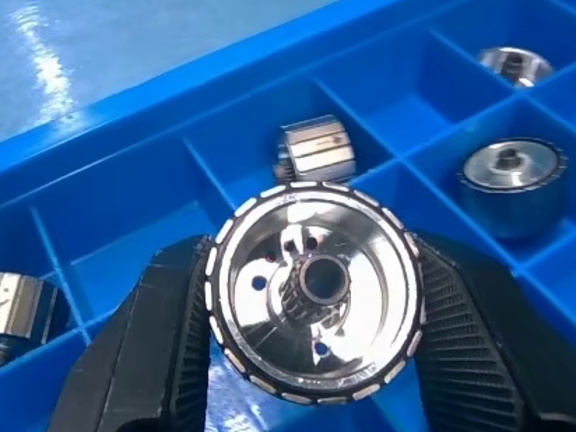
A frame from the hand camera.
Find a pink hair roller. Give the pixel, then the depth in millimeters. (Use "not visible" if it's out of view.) not visible
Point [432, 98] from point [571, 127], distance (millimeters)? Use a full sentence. As the crow flies, point [432, 98] to point [571, 127] is 58 millimeters.
